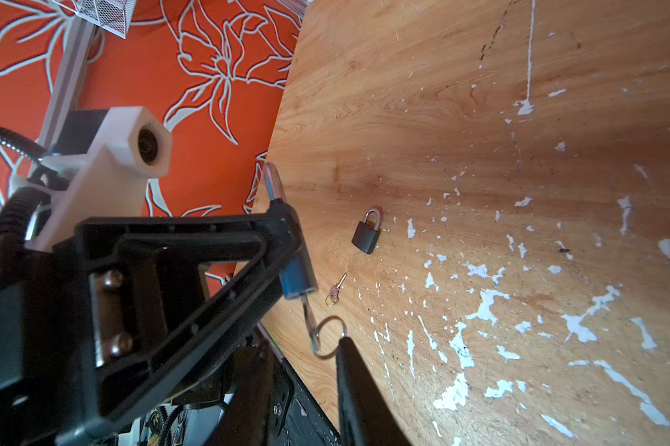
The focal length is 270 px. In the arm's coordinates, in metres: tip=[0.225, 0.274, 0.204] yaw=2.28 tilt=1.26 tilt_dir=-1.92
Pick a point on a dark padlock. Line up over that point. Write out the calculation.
Dark padlock: pixel (367, 234)
Spot straight below the gripper: (534, 354)
Offset right in the picture ≈ -0.124 m
Offset up in the picture ≈ 0.122 m
Picture right, in the arm's axes = (cos(yaw), sin(yaw)) = (cos(2.28), sin(2.28)) = (-0.651, 0.759)
Picture up, in the arm's axes = (-sin(yaw), cos(yaw)) = (-0.759, -0.651)
Move = offset right × picture right + offset up × picture up = -0.124 × (-0.651, 0.759) + 0.122 × (-0.759, -0.651) = (-0.012, -0.174) m
Goal = tip + move = (0.225, 0.274) + (-0.012, -0.174) = (0.213, 0.100) m
Distance to move = √((-0.012)² + (-0.174)²) = 0.174 m
Already lined up (within 0.02 m)? 0.174 ≥ 0.02, so no
